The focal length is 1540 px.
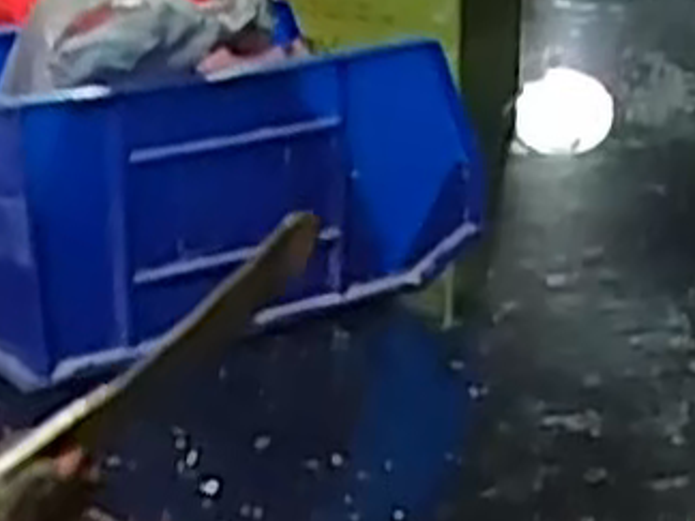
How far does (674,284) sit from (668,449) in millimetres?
122

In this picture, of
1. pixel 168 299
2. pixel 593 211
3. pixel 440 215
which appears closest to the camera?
pixel 168 299

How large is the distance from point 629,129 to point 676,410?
0.33 metres

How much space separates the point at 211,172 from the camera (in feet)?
1.54

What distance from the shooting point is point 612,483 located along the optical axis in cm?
39.4

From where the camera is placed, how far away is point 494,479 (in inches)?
15.80

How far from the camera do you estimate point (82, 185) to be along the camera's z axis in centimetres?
44.9

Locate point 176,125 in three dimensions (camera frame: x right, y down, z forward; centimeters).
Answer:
(-4.9, -3.9, 45.3)

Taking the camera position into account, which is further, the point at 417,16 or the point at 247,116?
the point at 417,16

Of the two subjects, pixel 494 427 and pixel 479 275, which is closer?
pixel 494 427

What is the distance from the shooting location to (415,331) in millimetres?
496

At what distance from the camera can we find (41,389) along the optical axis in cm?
44.8

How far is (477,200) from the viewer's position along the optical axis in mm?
540

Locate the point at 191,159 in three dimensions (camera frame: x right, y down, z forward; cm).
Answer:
(-4.6, -3.0, 46.2)

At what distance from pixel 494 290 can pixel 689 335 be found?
0.07m

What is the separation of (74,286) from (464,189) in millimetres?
147

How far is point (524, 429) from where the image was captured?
425mm

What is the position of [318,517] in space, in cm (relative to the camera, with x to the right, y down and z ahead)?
(-0.7, 6.4, 38.4)

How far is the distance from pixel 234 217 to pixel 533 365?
10.2cm

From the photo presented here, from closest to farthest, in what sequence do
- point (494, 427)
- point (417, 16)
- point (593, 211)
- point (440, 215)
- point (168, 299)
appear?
point (494, 427), point (168, 299), point (440, 215), point (593, 211), point (417, 16)

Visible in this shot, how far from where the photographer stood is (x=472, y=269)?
1.761 ft

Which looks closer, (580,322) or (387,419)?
(387,419)

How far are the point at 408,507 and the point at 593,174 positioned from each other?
31.5cm
